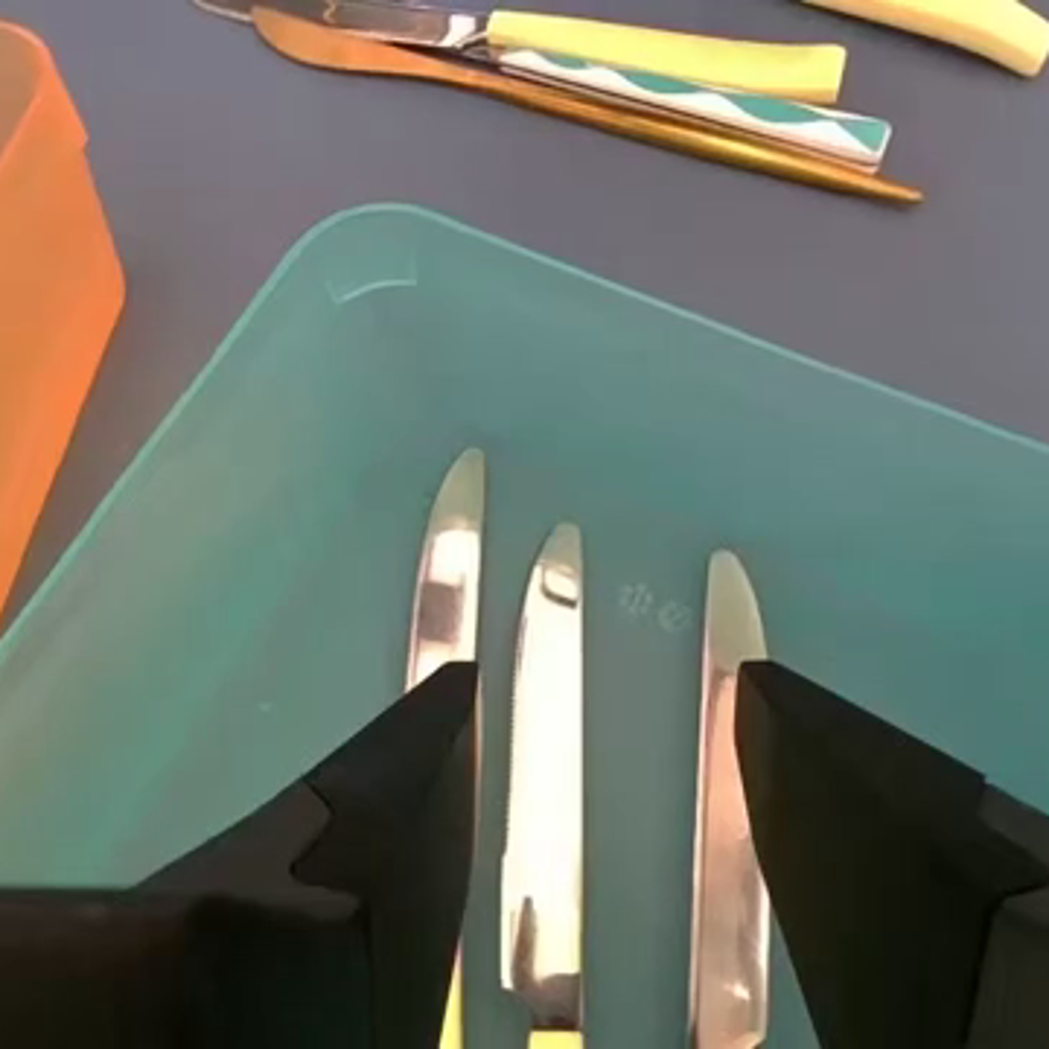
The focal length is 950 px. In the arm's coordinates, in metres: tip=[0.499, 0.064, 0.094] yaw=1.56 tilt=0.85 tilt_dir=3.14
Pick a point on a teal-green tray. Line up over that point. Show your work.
Teal-green tray: at (977, 525)
Where the gripper would land: (576, 845)
Offset right in the image ≈ 0.076 m
Offset up in the image ≈ 0.051 m
Image right, in the arm's axes = (cos(yaw), sin(yaw)) = (cos(1.56), sin(1.56)) = (0.011, 1.000)
Image up, in the arm's axes = (-sin(yaw), cos(yaw)) = (-1.000, 0.011)
Move = offset right * image right + offset up * image up = 0.076 * (0.011, 1.000) + 0.051 * (-1.000, 0.011) = (-0.050, 0.077) m
Goal = tip + move = (0.499, 0.064) + (-0.050, 0.077) = (0.449, 0.141) m
Length of the move = sqrt((-0.050)^2 + 0.077^2) = 0.092 m
Lined up before moving (within 0.02 m)? 0.092 >= 0.02, so no
